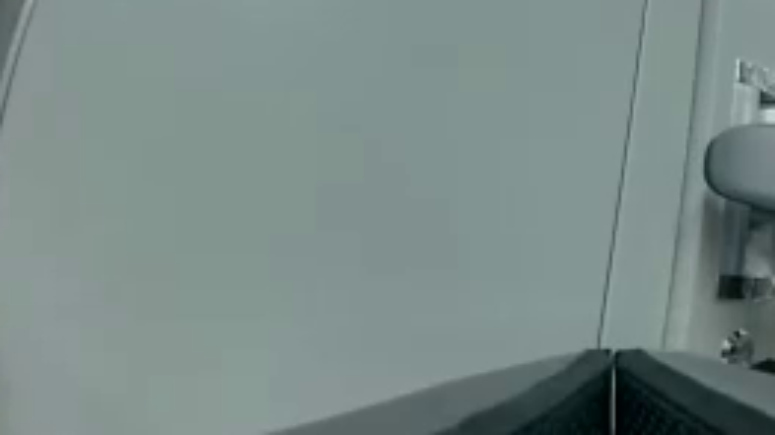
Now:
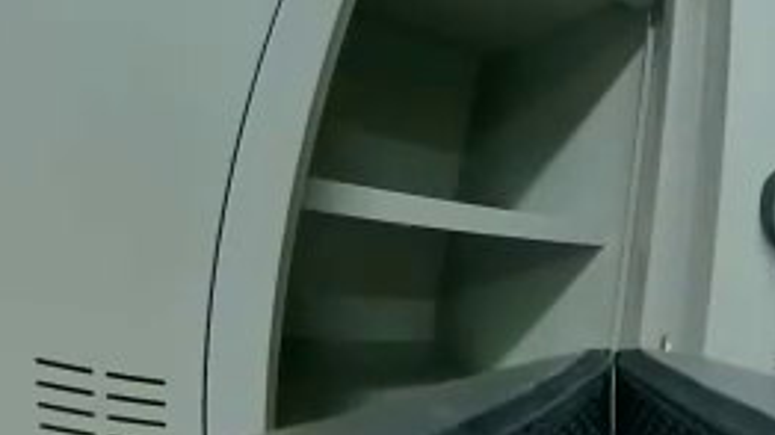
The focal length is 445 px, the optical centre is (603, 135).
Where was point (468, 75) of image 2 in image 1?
hidden
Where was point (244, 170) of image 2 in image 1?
[632, 189]
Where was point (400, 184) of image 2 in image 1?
hidden
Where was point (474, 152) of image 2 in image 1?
hidden
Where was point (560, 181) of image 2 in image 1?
out of view
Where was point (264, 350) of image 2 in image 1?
hidden
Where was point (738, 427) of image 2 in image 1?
on the gripper
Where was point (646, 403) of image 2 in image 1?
on the gripper
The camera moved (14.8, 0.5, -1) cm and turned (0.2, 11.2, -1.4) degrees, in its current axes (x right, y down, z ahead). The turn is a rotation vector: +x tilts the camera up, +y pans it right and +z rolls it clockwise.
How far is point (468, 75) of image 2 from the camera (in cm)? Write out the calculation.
In image 1: hidden, so can't triangulate
Depth ≈ 68.9 cm
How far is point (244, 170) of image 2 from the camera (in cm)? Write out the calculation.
In image 1: (632, 189)
Lens distortion: too large to triangulate
Depth ≈ 17.9 cm
